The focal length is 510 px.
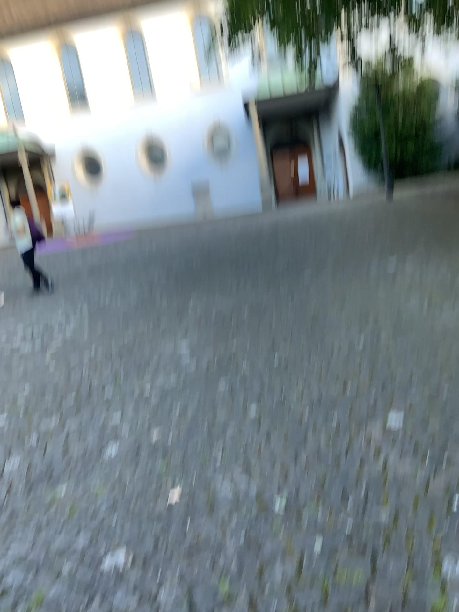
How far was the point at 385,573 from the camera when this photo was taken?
146cm

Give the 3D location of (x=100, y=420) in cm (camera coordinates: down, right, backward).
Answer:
(67, -71, -283)

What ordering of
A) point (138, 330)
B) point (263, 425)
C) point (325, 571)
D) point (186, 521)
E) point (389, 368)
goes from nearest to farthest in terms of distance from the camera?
point (325, 571) → point (186, 521) → point (263, 425) → point (389, 368) → point (138, 330)

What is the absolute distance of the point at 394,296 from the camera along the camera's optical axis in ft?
12.5

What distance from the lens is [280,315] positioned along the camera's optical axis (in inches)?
155

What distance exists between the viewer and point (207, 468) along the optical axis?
7.07ft

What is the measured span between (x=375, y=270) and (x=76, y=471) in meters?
3.18

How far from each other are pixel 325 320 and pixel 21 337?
2.79 m

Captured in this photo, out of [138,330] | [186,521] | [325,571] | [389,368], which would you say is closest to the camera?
[325,571]

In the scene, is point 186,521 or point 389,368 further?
point 389,368

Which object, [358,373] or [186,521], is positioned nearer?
[186,521]

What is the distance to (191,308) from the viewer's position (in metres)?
4.57

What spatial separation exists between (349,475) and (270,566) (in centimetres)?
50

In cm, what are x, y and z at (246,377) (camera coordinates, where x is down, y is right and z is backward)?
(46, 10, -297)

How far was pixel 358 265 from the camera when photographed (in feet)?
15.9

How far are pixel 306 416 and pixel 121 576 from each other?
1094 mm

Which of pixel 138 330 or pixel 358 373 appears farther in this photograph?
pixel 138 330

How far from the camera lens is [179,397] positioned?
2906 mm

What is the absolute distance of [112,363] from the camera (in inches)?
144

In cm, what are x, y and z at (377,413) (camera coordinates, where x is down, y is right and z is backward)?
(51, 67, -231)

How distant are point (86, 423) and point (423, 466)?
1.78 m

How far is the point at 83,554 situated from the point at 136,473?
47cm

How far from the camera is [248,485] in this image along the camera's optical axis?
6.52ft
